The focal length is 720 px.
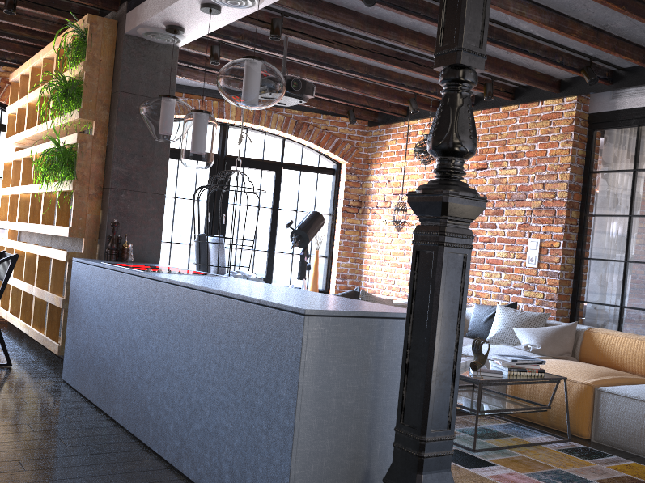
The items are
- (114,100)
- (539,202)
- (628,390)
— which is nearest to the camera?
(628,390)

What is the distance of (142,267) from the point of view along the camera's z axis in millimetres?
4313

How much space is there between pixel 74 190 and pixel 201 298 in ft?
7.70

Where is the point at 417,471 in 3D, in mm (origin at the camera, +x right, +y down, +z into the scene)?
(309, 744, 2301)

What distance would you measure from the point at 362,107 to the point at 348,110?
1.75ft

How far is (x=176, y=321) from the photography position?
332 centimetres

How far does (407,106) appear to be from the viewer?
7987mm

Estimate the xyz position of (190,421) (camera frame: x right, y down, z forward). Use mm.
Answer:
(-572, 783, 3098)

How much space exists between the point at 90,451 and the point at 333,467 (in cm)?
143

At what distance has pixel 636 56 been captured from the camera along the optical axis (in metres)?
5.14

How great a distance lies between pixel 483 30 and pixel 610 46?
9.98 ft

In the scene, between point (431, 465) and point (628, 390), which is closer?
point (431, 465)

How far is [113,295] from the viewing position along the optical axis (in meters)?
4.10

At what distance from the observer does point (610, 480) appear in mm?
3620

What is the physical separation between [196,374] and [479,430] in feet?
7.11

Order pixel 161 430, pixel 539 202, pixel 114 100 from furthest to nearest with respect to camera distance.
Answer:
pixel 539 202 > pixel 114 100 > pixel 161 430

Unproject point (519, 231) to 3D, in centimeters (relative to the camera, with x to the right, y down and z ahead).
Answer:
(180, -9, 657)

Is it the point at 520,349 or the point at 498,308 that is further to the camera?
the point at 498,308

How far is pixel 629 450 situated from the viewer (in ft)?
14.1

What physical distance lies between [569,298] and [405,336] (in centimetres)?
427

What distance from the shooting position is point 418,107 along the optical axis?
24.3 ft

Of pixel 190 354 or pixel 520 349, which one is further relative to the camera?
pixel 520 349

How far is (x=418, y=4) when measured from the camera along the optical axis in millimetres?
4677
